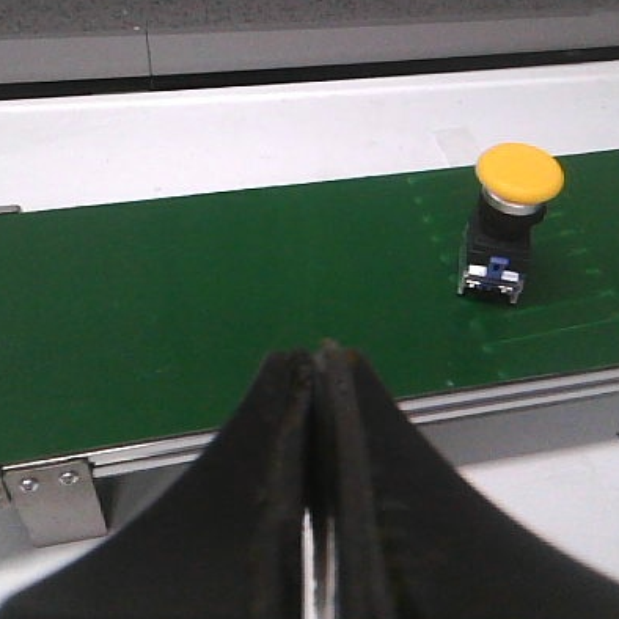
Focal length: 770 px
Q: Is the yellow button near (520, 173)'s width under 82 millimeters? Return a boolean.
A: True
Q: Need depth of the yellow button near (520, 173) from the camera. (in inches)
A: 13.9 inches.
